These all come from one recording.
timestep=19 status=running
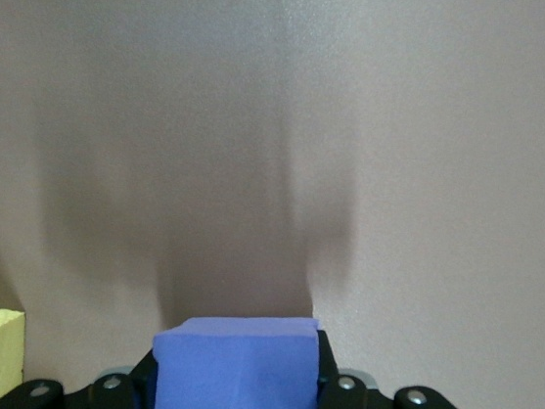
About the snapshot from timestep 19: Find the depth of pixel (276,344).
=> 12.7 cm.
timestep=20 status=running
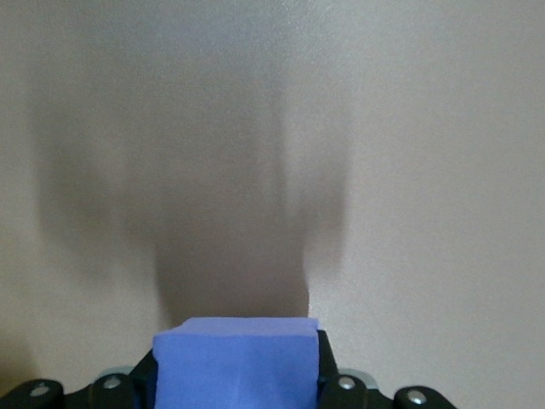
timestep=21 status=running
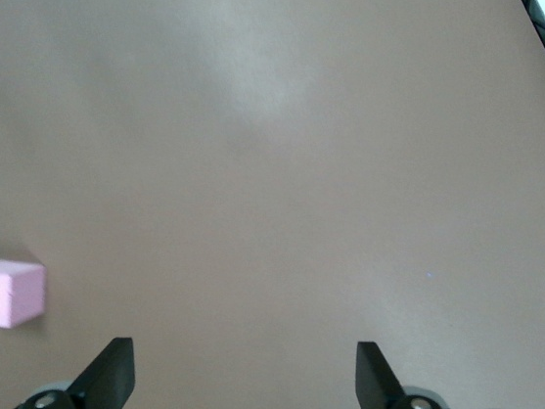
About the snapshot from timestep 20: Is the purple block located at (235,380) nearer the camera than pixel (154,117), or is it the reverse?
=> The purple block located at (235,380).
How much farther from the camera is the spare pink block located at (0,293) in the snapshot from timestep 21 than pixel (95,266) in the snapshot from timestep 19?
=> 23.8 cm.
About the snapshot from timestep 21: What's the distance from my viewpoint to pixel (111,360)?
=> 12.8 cm.
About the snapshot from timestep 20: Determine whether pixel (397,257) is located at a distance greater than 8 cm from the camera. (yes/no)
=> Yes.
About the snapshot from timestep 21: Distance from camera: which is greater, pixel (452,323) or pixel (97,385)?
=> Pixel (452,323).
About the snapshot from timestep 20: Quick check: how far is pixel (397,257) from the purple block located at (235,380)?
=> 10.5 cm.
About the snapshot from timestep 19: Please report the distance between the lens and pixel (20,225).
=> 17.4 cm.
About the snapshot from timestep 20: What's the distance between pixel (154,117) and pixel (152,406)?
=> 11.8 cm.
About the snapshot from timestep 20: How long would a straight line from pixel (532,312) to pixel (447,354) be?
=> 4.9 cm.
